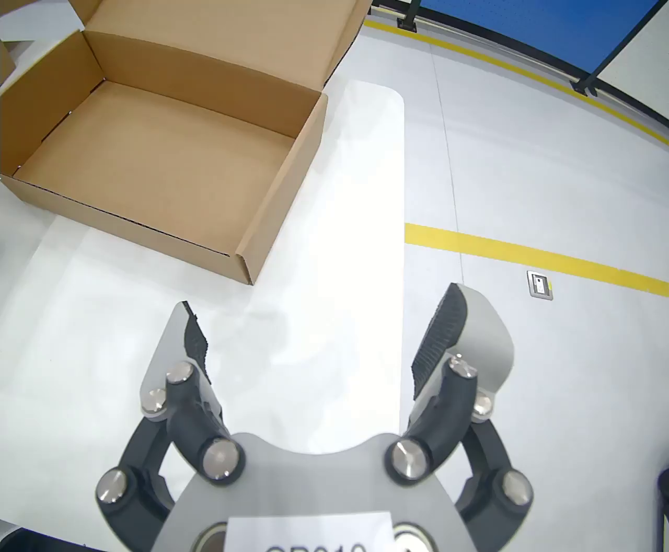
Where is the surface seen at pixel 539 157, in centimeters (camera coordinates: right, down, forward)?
(111.7, -60.5, 122.7)

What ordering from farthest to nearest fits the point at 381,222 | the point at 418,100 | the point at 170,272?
the point at 418,100
the point at 381,222
the point at 170,272

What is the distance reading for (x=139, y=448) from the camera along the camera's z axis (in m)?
0.07

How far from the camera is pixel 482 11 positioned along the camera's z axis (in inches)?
55.84

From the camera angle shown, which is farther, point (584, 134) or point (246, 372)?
point (584, 134)

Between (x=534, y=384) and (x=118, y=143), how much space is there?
1.24 meters

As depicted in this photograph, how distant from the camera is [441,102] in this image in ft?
4.21

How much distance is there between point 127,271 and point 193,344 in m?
0.19

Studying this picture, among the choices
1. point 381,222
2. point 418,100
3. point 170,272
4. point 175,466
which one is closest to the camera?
point 175,466

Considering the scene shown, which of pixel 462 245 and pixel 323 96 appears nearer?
pixel 323 96

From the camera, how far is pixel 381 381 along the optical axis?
0.24 metres

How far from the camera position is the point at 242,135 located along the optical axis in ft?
0.97

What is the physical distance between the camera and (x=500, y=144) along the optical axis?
1222mm

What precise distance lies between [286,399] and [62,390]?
180mm

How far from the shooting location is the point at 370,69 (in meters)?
1.31

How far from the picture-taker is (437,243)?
0.96 meters

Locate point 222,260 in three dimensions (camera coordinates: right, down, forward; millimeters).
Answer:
(-85, -10, 205)

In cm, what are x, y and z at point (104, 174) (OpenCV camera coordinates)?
(-24.4, -10.9, 26.5)

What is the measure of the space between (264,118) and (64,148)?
0.23m

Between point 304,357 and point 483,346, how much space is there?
0.18 meters

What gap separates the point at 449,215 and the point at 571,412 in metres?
0.83

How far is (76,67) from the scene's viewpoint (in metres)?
0.27

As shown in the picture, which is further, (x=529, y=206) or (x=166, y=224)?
(x=529, y=206)
